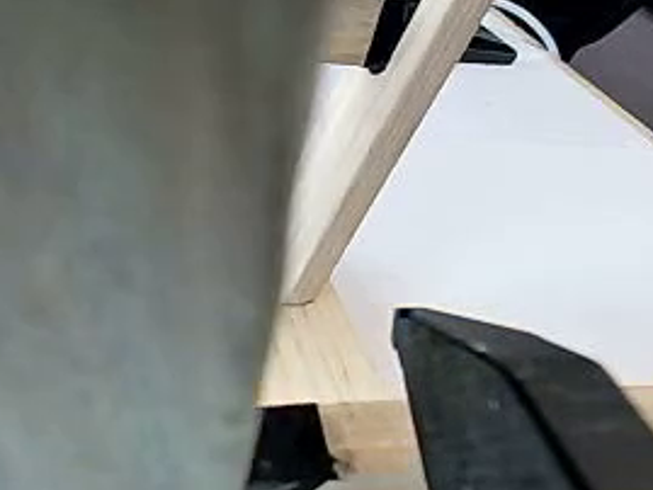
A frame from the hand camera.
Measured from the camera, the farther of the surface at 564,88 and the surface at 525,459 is the surface at 564,88.
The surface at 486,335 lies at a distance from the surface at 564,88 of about 26.1 in.
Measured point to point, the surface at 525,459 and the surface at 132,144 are 1.8 in apart.
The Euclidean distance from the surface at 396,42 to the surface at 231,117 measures 8.5 in.
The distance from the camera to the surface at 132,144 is 1.8 in.
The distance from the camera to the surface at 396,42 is 10.0 in.
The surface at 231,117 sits 1.9 in from the camera.
